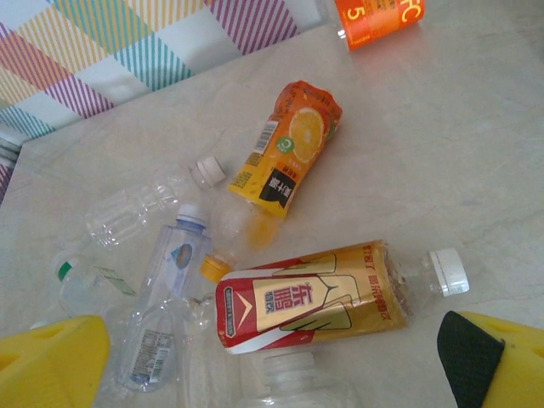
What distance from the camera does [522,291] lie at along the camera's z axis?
0.23 metres

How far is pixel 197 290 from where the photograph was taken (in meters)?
0.35

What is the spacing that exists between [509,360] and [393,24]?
0.34 m

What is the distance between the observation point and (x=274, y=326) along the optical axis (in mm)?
239

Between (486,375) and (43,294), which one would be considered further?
(43,294)

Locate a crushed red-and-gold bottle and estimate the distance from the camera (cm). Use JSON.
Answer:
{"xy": [314, 297], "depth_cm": 23.1}

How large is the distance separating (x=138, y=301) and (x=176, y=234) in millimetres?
76

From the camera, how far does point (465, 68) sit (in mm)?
305

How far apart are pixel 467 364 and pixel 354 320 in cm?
14.6

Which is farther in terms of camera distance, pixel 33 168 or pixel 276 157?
pixel 33 168

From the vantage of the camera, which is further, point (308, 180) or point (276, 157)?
point (308, 180)

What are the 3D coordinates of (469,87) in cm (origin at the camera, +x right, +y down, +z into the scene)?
(18.1, -10.5, 29.7)

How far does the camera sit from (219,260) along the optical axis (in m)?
0.31

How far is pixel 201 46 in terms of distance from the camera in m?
0.46

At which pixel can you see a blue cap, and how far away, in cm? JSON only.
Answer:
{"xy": [193, 212], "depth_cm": 35.3}

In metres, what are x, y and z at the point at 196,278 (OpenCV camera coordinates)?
(-0.074, 0.076, 0.348)

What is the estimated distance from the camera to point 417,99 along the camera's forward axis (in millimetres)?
317

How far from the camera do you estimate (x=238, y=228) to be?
348 millimetres

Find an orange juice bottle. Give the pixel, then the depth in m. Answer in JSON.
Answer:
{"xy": [289, 149], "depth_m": 0.302}

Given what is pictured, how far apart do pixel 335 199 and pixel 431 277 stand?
0.12m
